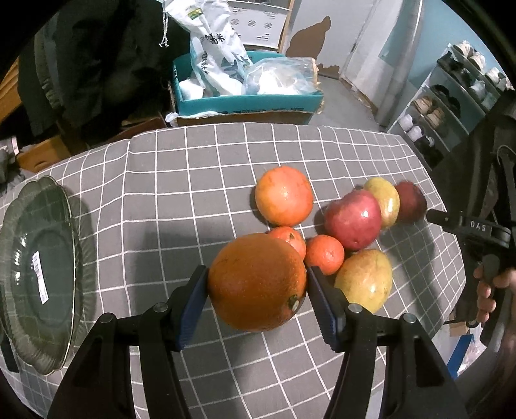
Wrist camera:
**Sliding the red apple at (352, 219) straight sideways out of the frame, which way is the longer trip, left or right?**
Left.

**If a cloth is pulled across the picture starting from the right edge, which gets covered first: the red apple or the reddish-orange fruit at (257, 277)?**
The red apple.

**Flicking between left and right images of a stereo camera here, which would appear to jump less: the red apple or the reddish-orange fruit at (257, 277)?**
The red apple.

